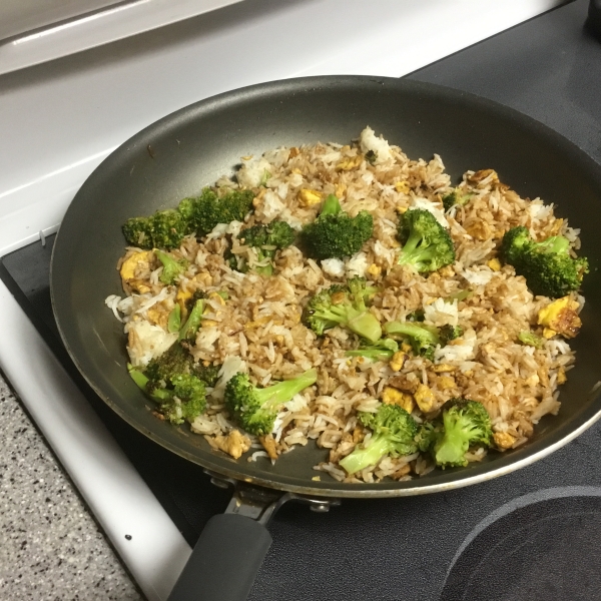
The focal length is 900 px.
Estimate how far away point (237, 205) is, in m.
0.522
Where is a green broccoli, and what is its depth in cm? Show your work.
Location: (261, 400)
Edges: (229, 411), (317, 379)
Apparent span = sqrt((317 - 229)^2 + (411 - 379)^2) = 94 px
Physical span: about 4.6 cm
Distance from the camera = focal length * physical span / apparent span = 900 * 4.6 / 94 = 44.0 cm
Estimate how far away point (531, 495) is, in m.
0.442
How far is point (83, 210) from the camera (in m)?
0.480
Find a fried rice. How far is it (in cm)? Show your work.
Location: (403, 291)
Edges: (106, 299), (579, 308)
Apparent span = sqrt((579 - 106)^2 + (308 - 299)^2) = 473 px
Physical span: about 25.3 cm
Distance from the camera = focal length * physical span / apparent span = 900 * 25.3 / 473 = 48.1 cm
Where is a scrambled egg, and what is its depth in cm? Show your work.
Location: (560, 318)
Edges: (539, 325), (579, 306)
Apparent span = sqrt((579 - 539)^2 + (325 - 306)^2) = 44 px
Physical span: about 2.4 cm
Distance from the camera = focal length * physical span / apparent span = 900 * 2.4 / 44 = 49.1 cm
